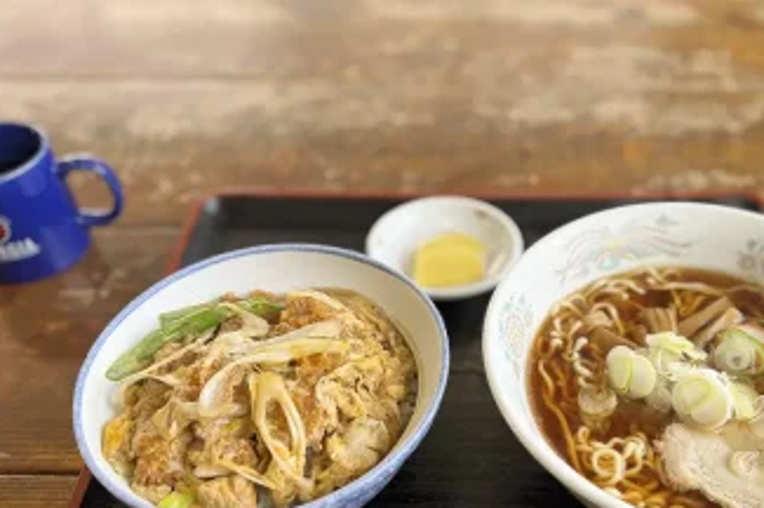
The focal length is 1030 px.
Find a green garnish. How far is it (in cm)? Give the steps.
Pixel: (184, 330)
Endpoints: (106, 370), (280, 304)
Apparent span = sqrt((280 - 106)^2 + (370 - 304)^2) = 186 px
Real span: about 8.7 cm
Distance = focal length * real span / apparent span = 1030 * 8.7 / 186 = 48.2 cm
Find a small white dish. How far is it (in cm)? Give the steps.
Pixel: (440, 222)
Endpoints: (367, 234), (523, 245)
Apparent span = sqrt((523 - 367)^2 + (245 - 234)^2) = 156 px
Real span: about 9.4 cm
Distance = focal length * real span / apparent span = 1030 * 9.4 / 156 = 62.1 cm
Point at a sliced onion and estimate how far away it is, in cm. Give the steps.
Pixel: (295, 426)
Endpoints: (262, 372), (306, 495)
Apparent span = sqrt((306 - 262)^2 + (495 - 372)^2) = 131 px
Real span: about 5.6 cm
Distance = focal length * real span / apparent span = 1030 * 5.6 / 131 = 44.0 cm
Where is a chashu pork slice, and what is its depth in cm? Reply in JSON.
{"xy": [736, 478], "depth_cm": 45.7}
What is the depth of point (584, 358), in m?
0.507
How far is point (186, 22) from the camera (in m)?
0.855
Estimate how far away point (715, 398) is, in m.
0.463
